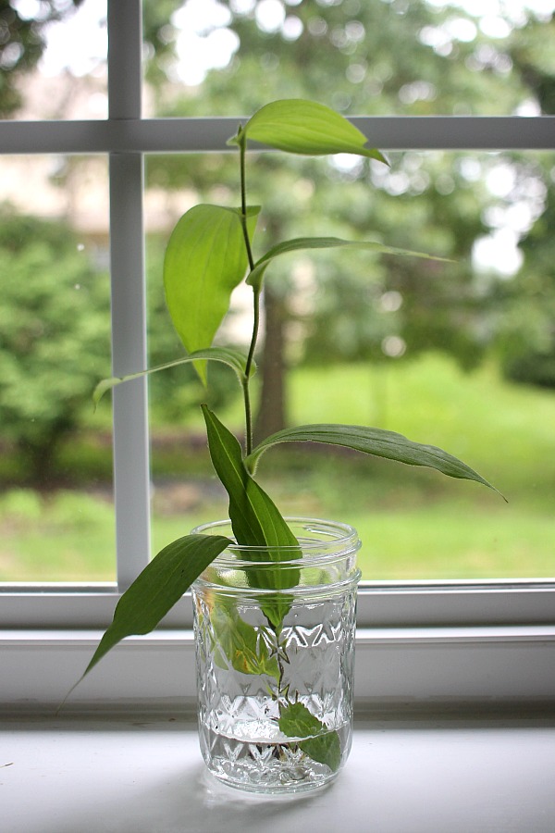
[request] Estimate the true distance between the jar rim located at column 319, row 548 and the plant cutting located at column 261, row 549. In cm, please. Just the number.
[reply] 3.4
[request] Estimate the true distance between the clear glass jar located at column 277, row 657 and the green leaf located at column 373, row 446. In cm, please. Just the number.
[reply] 10.0
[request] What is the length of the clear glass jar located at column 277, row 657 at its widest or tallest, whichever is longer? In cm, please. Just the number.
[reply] 11.3
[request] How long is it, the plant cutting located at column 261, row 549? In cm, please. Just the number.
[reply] 27.7
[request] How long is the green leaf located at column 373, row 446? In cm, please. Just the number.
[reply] 9.2
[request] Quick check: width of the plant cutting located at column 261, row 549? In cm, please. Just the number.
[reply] 14.4
